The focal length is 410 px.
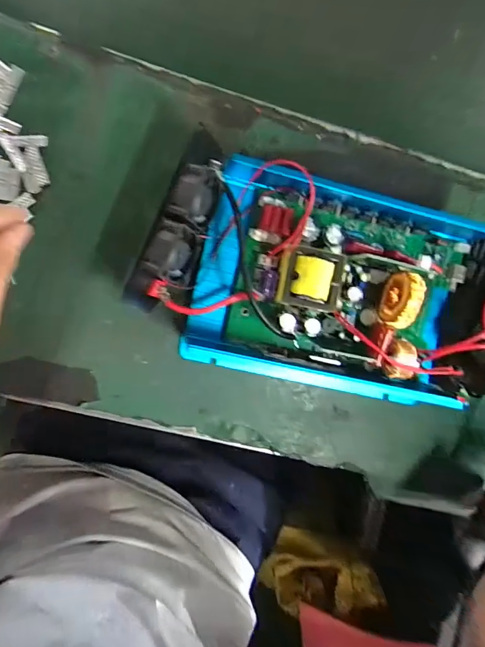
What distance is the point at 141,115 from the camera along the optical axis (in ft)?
0.980

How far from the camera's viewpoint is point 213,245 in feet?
1.047

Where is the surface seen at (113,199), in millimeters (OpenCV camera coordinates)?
(-103, -100, 305)

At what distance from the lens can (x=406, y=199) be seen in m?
0.372

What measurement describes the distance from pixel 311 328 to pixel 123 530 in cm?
27.8

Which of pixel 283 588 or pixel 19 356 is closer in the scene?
pixel 19 356

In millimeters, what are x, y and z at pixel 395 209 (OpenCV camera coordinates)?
(118, -92, 324)

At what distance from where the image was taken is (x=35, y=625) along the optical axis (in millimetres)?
288

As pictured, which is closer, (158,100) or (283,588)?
(158,100)

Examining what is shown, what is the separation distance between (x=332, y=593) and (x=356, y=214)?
943 mm

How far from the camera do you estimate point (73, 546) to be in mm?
379

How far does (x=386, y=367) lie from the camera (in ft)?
1.084

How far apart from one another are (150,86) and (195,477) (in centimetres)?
41.7

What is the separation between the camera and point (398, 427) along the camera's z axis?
0.428 metres

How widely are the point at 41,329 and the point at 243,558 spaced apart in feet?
1.156

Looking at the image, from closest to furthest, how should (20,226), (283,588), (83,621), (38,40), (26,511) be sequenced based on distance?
(20,226) → (38,40) → (83,621) → (26,511) → (283,588)

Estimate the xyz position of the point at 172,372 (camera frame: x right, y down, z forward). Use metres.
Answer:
(-0.059, 0.037, 0.335)

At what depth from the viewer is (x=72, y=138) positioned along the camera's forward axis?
0.292 metres

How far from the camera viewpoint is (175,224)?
26.7 centimetres

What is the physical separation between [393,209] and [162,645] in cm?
38.4

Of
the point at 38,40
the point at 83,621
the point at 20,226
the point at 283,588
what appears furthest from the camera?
the point at 283,588

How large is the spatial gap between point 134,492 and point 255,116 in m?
0.384

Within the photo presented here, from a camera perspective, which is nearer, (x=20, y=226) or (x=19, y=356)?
(x=20, y=226)
